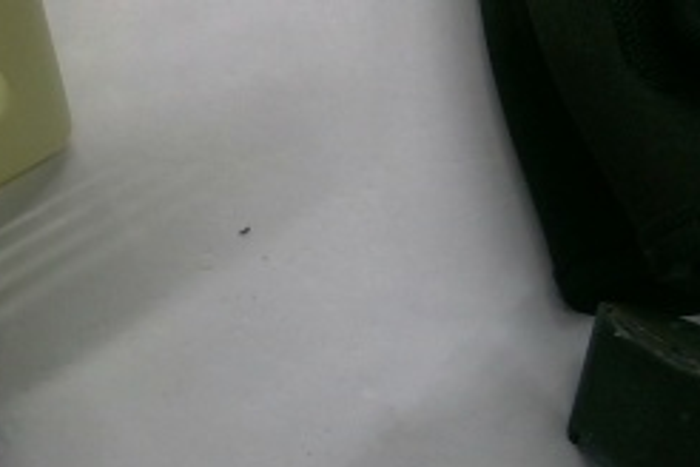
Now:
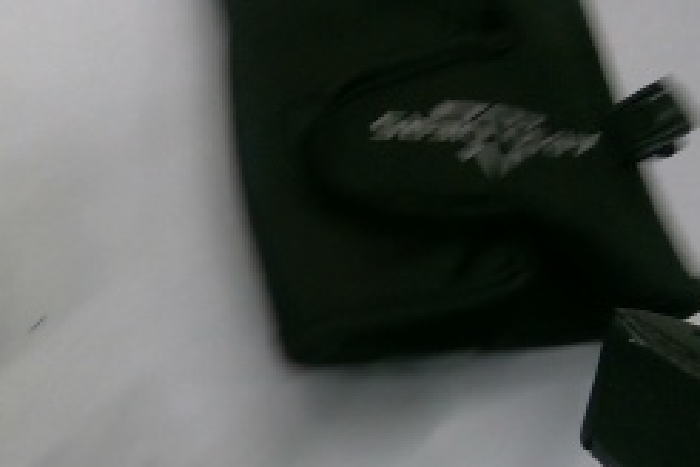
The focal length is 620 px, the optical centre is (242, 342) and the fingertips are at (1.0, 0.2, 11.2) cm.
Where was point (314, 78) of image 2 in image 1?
out of view
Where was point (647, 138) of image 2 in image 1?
out of view
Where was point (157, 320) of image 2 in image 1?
[392, 239]
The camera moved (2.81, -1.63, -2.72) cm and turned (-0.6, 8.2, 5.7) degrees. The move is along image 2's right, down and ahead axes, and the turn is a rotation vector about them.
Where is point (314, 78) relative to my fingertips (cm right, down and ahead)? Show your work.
Match in image 1: out of view, so can't triangulate
Depth ≈ 15.3 cm
Right of the camera = (x - centre x) * depth / focal length = (314 - 242) * 15.3 / 620 = 1.8 cm
Down from the camera = (y - centre y) * depth / focal length = (78 - 342) * 15.3 / 620 = -6.5 cm
Offset = (right, down, depth) - fingertips = (1.8, -6.5, 15.3) - (1.0, 0.2, 11.2) = (0.8, -6.7, 4.1) cm
If I closed now, would that point be between the fingertips? no
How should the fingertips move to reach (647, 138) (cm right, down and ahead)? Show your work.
Match in image 1: out of view, so can't triangulate
Depth ≈ 13.8 cm
Right of the camera = (x - centre x) * depth / focal length = (647 - 242) * 13.8 / 620 = 9.0 cm
Down from the camera = (y - centre y) * depth / focal length = (138 - 342) * 13.8 / 620 = -4.5 cm
Offset = (right, down, depth) - fingertips = (9.0, -4.5, 13.8) - (1.0, 0.2, 11.2) = (8.0, -4.7, 2.6) cm
If I closed now, would that point be between the fingertips? no
